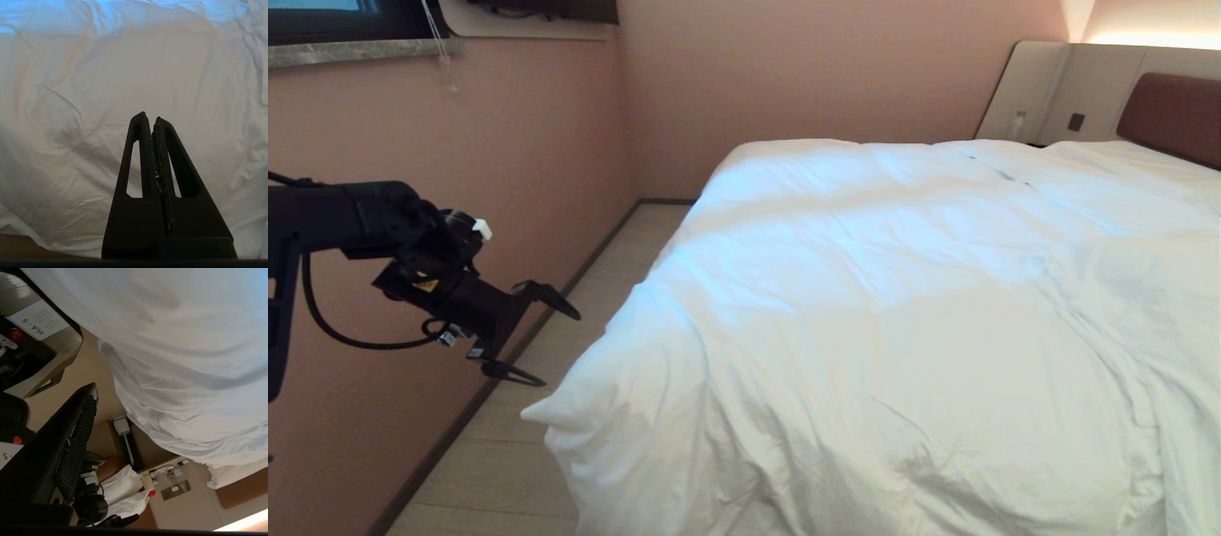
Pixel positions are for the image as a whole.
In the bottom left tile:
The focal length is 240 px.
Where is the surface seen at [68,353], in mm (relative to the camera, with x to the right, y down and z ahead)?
(-182, -137, 733)

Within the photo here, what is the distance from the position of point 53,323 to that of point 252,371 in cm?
49.1

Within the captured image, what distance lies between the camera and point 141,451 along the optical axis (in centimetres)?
180.8

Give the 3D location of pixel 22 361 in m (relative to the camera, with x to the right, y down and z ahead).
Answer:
(-0.336, -0.124, 0.806)

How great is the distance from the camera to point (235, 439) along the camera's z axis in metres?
0.922

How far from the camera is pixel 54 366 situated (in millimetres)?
762

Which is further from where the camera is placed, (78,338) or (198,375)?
(78,338)

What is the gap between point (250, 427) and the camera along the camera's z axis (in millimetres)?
837

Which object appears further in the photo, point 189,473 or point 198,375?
point 189,473

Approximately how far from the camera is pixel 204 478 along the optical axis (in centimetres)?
179.0

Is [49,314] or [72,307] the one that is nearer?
[72,307]

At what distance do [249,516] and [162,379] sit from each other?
5.714ft

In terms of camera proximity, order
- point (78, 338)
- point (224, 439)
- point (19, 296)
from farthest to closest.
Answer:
point (224, 439) > point (78, 338) > point (19, 296)

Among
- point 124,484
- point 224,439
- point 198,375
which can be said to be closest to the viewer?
point 198,375

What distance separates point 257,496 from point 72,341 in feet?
5.496

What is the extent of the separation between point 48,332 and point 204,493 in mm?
1604

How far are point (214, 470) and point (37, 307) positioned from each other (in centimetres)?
155.2

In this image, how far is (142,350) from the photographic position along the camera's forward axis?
313mm

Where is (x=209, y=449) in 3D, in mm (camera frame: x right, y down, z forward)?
(303, 188, 925)

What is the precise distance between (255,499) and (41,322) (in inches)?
69.64

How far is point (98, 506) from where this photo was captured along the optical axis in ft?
2.362

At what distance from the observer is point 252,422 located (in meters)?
0.753

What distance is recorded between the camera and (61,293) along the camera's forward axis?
302 millimetres
